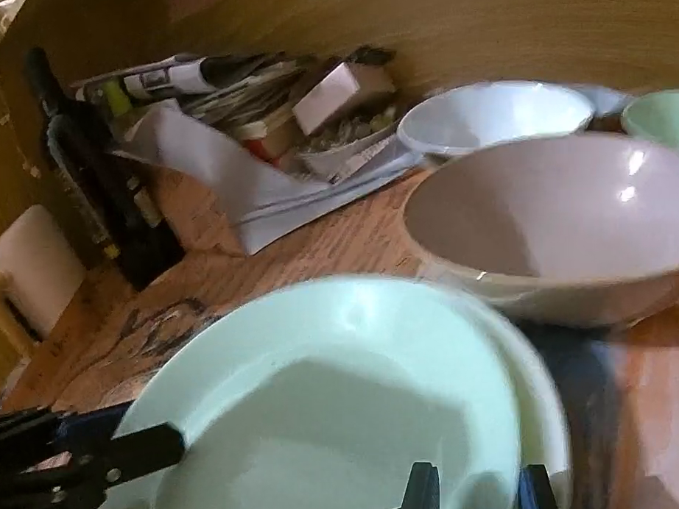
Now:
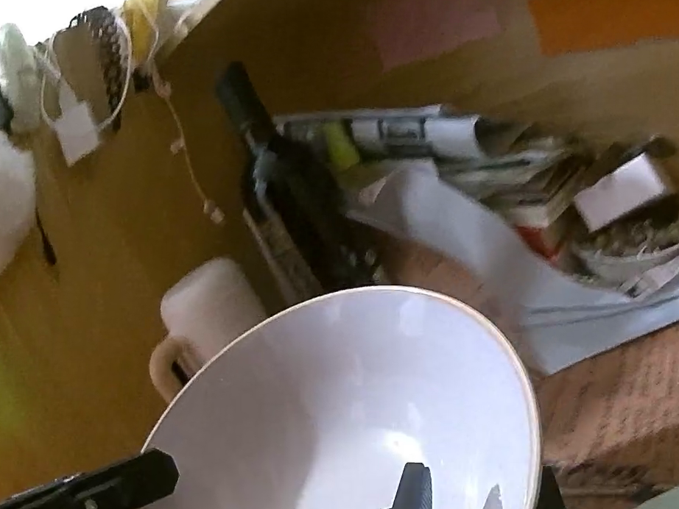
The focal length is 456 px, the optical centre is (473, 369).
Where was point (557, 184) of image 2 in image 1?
[276, 99]
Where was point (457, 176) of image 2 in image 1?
[199, 106]
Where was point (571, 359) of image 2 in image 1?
[269, 239]
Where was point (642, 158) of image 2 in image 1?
[342, 66]
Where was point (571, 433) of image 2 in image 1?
[247, 294]
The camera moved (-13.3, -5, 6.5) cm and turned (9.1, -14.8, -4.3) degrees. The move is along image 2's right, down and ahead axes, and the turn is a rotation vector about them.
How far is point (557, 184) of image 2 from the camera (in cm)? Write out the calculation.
In image 1: (276, 99)
Lens distortion: too large to triangulate
Depth by eye ≈ 33.2 cm
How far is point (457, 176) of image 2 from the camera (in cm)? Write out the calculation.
In image 1: (199, 106)
Lens distortion: too large to triangulate
Depth by eye ≈ 33.4 cm
